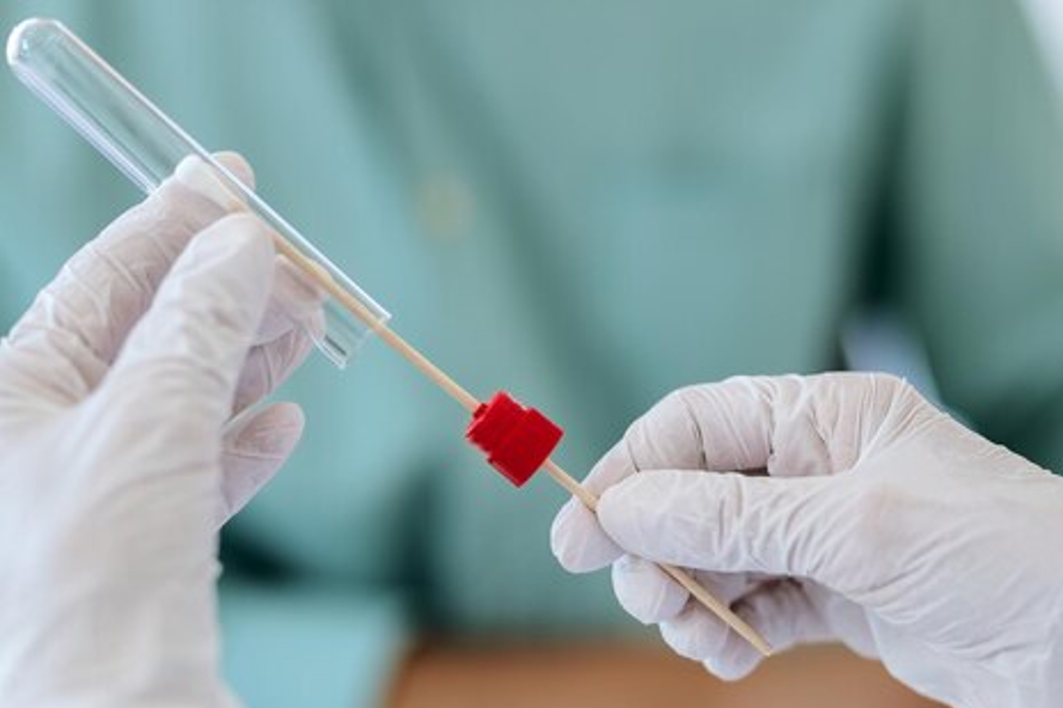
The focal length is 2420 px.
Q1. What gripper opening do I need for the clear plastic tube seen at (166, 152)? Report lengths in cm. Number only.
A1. 1.7

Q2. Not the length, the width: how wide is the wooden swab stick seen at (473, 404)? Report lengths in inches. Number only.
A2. 0.1

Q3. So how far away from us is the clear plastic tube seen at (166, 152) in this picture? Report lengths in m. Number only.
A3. 0.623

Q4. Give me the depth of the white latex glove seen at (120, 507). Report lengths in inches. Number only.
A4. 21.6

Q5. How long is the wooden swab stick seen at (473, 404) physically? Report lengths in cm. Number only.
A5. 16.5

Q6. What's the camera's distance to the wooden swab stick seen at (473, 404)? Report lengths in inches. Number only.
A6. 23.8

